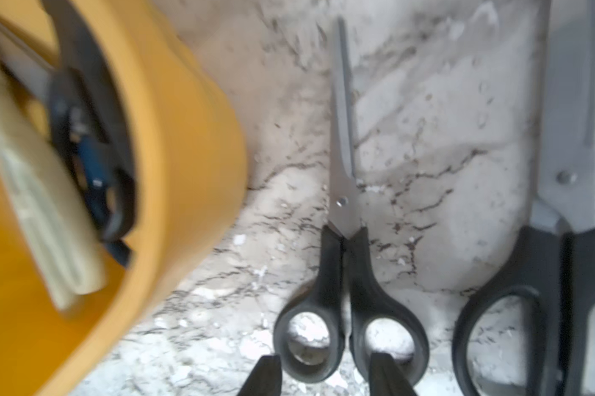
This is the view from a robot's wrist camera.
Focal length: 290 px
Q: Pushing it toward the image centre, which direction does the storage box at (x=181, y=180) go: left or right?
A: Right
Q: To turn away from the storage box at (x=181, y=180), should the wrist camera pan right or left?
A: Right
